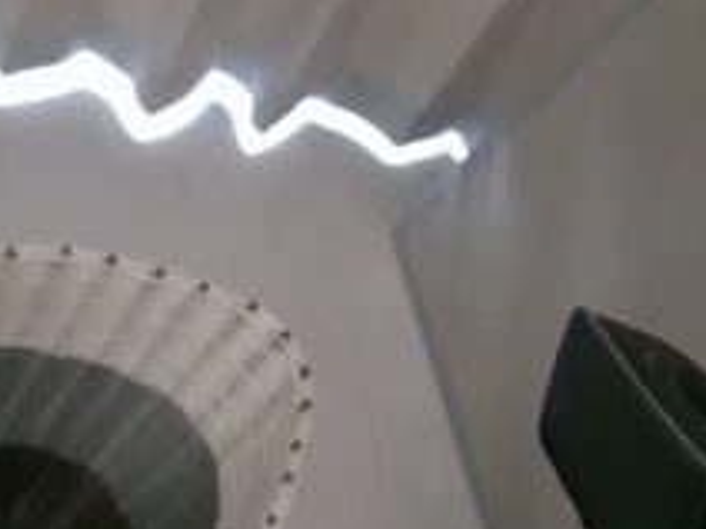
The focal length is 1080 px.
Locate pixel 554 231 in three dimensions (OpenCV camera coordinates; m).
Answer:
(0.237, -0.038, 1.443)

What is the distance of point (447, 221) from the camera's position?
1603 millimetres

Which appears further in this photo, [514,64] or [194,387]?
[514,64]

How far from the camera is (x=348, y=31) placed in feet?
4.887

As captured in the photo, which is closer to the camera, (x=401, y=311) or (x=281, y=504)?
(x=281, y=504)

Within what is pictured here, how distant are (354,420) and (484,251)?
29.3 cm

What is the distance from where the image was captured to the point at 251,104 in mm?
1579

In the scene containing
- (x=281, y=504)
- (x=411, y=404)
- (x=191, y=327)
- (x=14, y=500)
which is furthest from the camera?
(x=411, y=404)

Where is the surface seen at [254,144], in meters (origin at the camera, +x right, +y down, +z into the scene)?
(-0.144, -0.173, 1.600)

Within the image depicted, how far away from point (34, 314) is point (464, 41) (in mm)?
840

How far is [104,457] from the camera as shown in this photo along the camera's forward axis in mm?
1006

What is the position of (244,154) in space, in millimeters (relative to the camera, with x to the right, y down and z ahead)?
(-157, -158, 1581)

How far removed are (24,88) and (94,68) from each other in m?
0.099

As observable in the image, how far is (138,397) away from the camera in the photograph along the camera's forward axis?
943 millimetres

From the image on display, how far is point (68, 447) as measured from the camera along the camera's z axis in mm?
1004

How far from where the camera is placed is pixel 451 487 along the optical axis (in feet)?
4.718

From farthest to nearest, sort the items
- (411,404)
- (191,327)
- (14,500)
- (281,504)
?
(411,404)
(14,500)
(191,327)
(281,504)

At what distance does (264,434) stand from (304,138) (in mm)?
835

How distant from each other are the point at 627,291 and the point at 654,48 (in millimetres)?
285

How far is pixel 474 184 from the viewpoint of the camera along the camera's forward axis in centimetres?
157.5

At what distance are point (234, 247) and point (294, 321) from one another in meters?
0.131

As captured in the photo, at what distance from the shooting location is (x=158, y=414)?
95.2 centimetres

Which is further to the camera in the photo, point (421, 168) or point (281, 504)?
point (421, 168)
